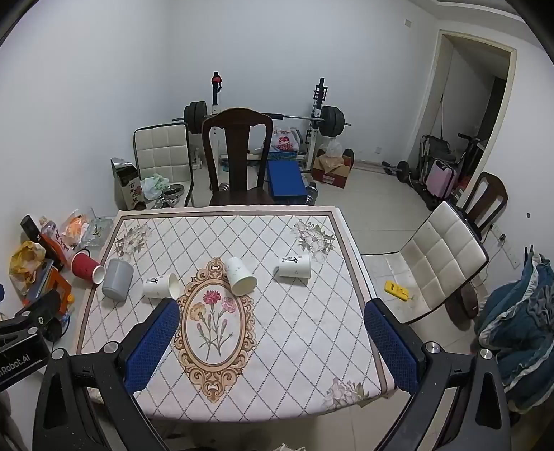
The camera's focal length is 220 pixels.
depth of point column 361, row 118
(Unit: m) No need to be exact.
It's about 2.25 m away.
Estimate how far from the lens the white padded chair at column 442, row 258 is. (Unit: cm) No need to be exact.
Around 84 cm.
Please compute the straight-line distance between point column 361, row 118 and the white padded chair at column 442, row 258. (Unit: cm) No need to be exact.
~200 cm
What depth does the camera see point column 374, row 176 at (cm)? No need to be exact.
263 cm or so.
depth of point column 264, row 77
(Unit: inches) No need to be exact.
It's 71 in away.
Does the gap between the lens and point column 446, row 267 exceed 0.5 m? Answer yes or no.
yes
